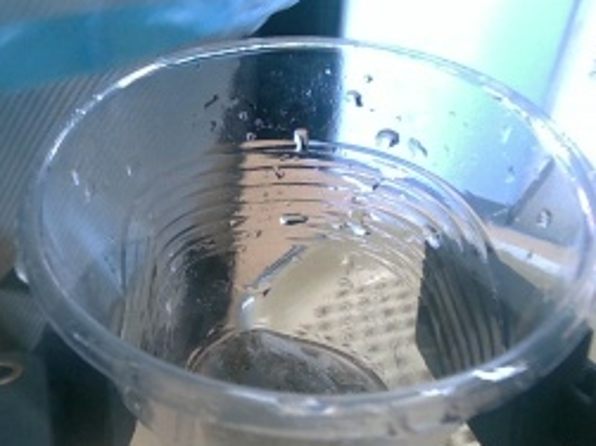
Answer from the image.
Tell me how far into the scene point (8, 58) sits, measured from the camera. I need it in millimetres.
Around 203 millimetres
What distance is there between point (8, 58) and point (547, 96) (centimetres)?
Around 178.1 centimetres
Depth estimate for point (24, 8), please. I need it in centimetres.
Around 20.3 centimetres
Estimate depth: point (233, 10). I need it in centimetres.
Around 22.9 centimetres
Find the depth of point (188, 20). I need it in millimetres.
Around 212 millimetres
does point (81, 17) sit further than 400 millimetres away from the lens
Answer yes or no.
No
